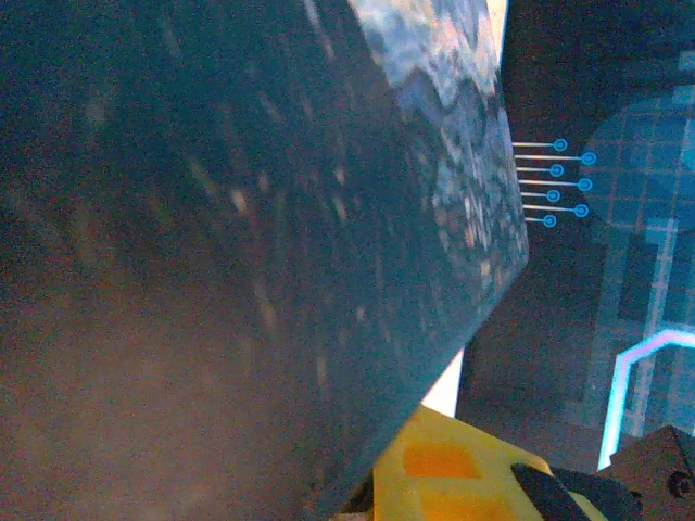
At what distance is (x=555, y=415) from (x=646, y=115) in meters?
0.436

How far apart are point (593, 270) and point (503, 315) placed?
14.0 centimetres

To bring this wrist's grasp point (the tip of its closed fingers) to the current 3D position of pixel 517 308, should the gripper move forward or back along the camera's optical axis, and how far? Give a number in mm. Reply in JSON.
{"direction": "forward", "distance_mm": 547}

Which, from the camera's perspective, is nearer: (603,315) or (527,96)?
(603,315)

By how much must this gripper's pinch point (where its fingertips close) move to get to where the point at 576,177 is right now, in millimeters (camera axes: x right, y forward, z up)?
(326, 507, 152)

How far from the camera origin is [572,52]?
59.8 cm

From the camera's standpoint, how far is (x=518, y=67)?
632 mm

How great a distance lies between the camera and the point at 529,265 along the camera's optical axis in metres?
0.631

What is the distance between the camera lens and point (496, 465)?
0.202ft

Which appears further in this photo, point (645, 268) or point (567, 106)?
point (567, 106)

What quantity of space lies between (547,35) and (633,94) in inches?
5.85

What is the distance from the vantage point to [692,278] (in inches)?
21.30

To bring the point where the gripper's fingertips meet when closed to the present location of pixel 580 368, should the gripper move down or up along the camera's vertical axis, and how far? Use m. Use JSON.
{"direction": "down", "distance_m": 0.122}

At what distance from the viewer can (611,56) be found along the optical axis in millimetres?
576

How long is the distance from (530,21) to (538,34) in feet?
0.079

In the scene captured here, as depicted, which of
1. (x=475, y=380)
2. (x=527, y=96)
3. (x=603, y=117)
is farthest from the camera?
(x=475, y=380)

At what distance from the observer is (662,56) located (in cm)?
55.0

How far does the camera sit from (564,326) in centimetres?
61.2

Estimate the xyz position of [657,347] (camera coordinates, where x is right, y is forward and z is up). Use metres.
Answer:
(0.415, 0.560, -0.118)

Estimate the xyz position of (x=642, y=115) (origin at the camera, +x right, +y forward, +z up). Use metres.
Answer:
(0.397, 0.562, 0.194)

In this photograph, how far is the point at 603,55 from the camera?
0.581m

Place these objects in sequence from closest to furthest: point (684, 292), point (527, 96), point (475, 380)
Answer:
point (684, 292), point (527, 96), point (475, 380)

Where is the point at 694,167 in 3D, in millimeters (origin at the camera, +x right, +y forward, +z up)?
(447, 538, 119)

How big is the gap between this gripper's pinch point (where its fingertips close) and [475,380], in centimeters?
63.2

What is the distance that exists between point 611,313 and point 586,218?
13.6 cm

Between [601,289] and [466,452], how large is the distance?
0.624 metres

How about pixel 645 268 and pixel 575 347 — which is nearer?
pixel 645 268
